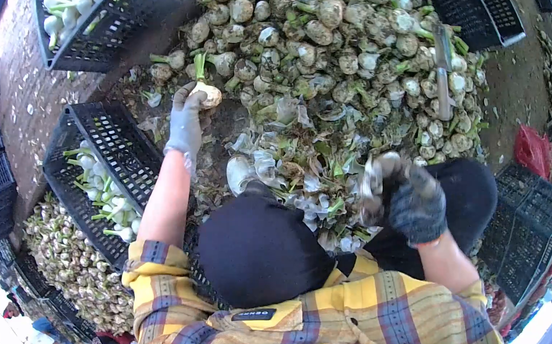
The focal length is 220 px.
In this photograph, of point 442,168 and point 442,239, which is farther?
point 442,168

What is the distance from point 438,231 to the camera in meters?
0.23

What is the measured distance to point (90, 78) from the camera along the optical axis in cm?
46.9

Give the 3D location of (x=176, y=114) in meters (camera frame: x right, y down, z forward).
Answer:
(-0.168, -0.097, 0.344)

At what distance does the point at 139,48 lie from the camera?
46.6 centimetres

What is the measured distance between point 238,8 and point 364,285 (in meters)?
0.58

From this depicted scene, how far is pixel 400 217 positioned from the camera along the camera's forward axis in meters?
0.27

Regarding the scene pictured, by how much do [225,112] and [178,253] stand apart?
42.6cm

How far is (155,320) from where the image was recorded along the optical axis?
17.9cm

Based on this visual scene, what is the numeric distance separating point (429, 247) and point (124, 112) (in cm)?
82.5

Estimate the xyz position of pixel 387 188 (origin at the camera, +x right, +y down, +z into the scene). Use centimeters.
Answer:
(14.9, 2.2, 27.1)

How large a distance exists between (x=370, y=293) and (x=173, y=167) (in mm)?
333

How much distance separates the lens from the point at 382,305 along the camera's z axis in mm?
203

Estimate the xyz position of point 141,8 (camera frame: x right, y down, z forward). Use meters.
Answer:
(-0.301, -0.381, 0.339)

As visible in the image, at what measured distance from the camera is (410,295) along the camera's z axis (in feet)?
0.63

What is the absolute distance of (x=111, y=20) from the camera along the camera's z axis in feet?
0.97

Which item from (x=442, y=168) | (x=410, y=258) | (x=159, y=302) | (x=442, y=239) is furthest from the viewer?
(x=410, y=258)

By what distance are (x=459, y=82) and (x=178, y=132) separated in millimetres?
633

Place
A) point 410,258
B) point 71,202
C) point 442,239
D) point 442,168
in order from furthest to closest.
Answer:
point 71,202 → point 410,258 → point 442,168 → point 442,239

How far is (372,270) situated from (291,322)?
0.20 meters

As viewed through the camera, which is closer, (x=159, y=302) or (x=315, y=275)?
(x=159, y=302)

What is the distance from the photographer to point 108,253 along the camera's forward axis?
0.51 m

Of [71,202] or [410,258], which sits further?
[71,202]
